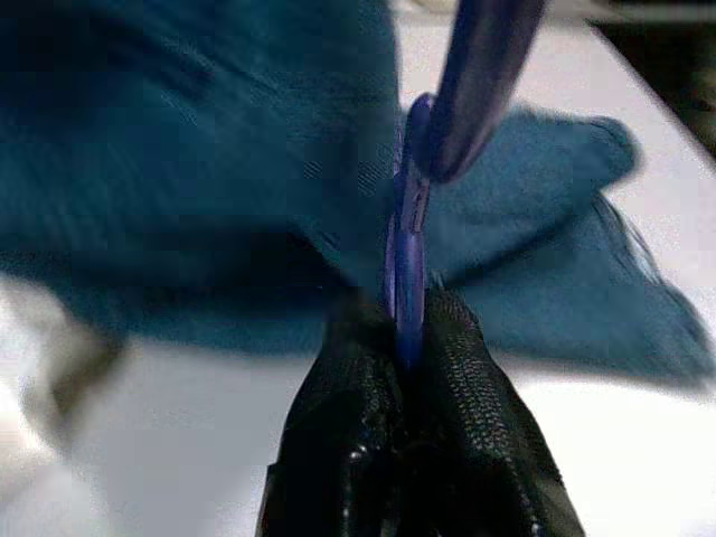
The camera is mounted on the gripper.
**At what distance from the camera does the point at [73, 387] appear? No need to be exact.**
around 7 inches

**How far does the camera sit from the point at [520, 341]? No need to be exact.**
around 9 inches

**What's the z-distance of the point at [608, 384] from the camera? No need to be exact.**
around 8 inches

